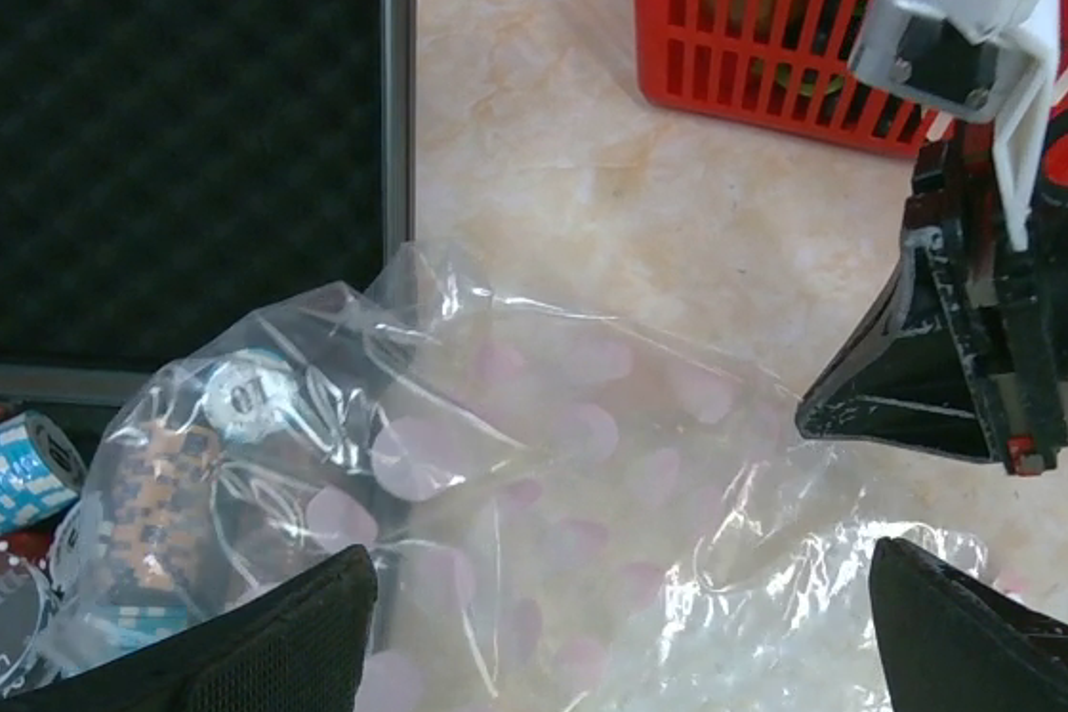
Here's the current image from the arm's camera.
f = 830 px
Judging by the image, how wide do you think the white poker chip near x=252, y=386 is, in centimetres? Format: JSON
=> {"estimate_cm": 3.8}
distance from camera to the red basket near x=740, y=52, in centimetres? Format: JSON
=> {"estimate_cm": 42.7}
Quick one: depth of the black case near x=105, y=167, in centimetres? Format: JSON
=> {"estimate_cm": 33.8}
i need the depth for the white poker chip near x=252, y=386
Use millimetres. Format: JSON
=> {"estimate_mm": 343}
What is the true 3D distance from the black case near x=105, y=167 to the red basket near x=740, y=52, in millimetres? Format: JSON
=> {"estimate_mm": 303}
